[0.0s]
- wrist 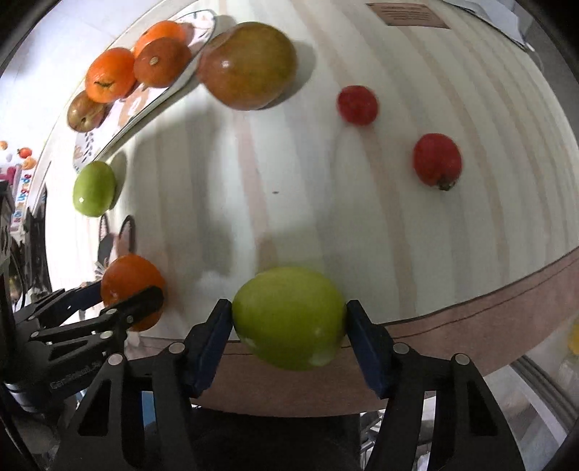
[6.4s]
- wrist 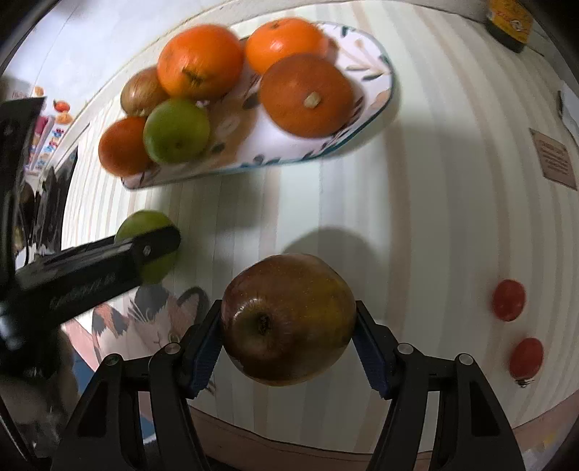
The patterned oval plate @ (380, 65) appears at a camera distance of 0.104 m.
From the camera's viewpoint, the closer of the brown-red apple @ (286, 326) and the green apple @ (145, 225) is the brown-red apple.
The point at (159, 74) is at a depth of 0.110 m.
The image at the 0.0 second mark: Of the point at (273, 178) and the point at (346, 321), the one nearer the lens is the point at (346, 321).
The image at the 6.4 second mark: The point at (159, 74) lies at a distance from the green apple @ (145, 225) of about 0.118 m.
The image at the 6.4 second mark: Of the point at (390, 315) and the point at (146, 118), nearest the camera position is the point at (390, 315).
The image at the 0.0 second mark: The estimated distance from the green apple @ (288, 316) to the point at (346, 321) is 0.031 m.
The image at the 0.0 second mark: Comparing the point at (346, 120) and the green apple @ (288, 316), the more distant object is the point at (346, 120).
